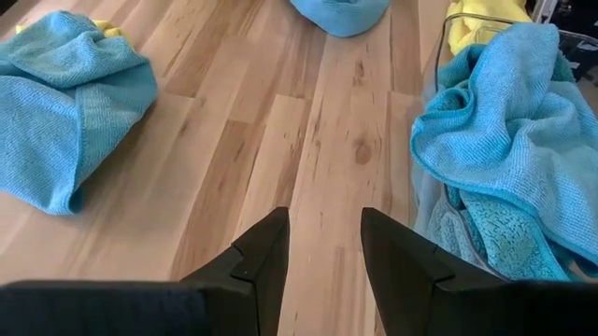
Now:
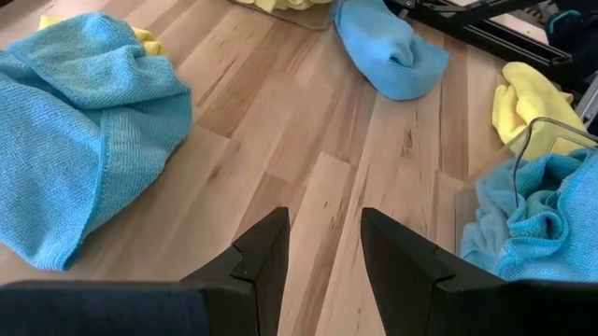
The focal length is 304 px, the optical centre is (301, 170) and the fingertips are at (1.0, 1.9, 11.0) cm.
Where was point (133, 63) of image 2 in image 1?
[92, 44]
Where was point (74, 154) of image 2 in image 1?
[59, 123]
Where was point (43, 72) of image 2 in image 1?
[22, 65]
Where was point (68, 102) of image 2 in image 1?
[47, 84]
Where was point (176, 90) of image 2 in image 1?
[134, 61]
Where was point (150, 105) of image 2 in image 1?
[116, 77]
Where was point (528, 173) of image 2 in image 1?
[452, 66]
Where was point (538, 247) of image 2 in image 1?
[447, 119]
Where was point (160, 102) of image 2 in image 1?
[124, 74]
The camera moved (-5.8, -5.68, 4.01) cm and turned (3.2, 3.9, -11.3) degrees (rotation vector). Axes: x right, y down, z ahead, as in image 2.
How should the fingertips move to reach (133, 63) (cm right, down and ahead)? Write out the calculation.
Same point in image 1: (92, 44)
Lens distortion: small
Without the rotation = (92, 44) rotated by (-3.2, -3.9, 11.3) degrees = (94, 17)
Disparity in y = 17 − 63 = -46 px
Pixels from centre = 17 − 170 = -153 px
Depth = (focal length × move down − pixels from centre × move ahead) ÷ disparity = (304 × (-5.68) − (-153) × 4.01) ÷ (-46) = (-1726.72 − (-613.53)) ÷ (-46) = -1113.19 ÷ (-46) = 24.2 cm
Right of the camera ≈ -13.5 cm
Down from the camera ≈ -8.7 cm
From the fingertips = (right, down, depth) − fingertips = (-13.5, -8.7, 24.2) − (1.0, 1.9, 11.0) = (-14.5, -10.6, 13.2) cm
Is that point where the fingertips would close? no
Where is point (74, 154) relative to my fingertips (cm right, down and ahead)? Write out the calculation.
Same point in image 1: (59, 123)
Lens distortion: small
Without the rotation = (59, 123) rotated by (-3.2, -3.9, 11.3) degrees = (40, 87)
Disparity in y = 87 − 154 = -67 px
Pixels from centre = 87 − 170 = -83 px
Depth = (focal length × move down − pixels from centre × move ahead) ÷ disparity = (304 × (-5.68) − (-83) × 4.01) ÷ (-67) = (-1726.72 − (-332.83)) ÷ (-67) = -1393.89 ÷ (-67) = 20.8 cm
Right of the camera ≈ -15.7 cm
Down from the camera ≈ -1.2 cm
From the fingertips = (right, down, depth) − fingertips = (-15.7, -1.2, 20.8) − (1.0, 1.9, 11.0) = (-16.7, -3.1, 9.8) cm
Is that point where the fingertips would close? no
